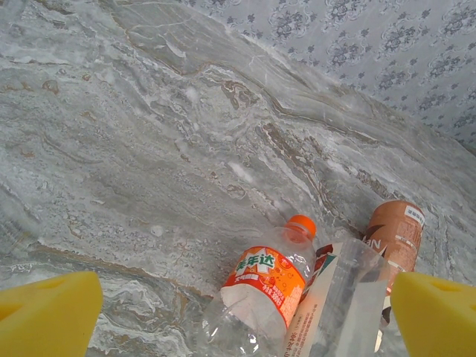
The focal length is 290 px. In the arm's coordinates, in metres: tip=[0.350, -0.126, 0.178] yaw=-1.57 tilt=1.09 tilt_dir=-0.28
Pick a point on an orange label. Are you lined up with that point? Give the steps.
Orange label: pixel (263, 268)
Where the gripper would land if lowered straight down: (145, 331)
Offset right in the picture ≈ 0.072 m
Offset up in the picture ≈ 0.043 m
Picture right, in the arm's axes = (cos(yaw), sin(yaw)) = (cos(-1.57), sin(-1.57)) = (0.001, -1.000)
Picture up, in the arm's axes = (-sin(yaw), cos(yaw)) = (1.000, 0.001)
Move = offset right × picture right + offset up × picture up = 0.072 × (0.001, -1.000) + 0.043 × (1.000, 0.001) = (0.043, -0.072) m
Goal = tip + move = (0.350, -0.126) + (0.043, -0.072) = (0.393, -0.198) m
Distance to move = √(0.043² + (-0.072)²) = 0.084 m
Lined up (within 0.02 m)? 0.084 ≥ 0.02, so no
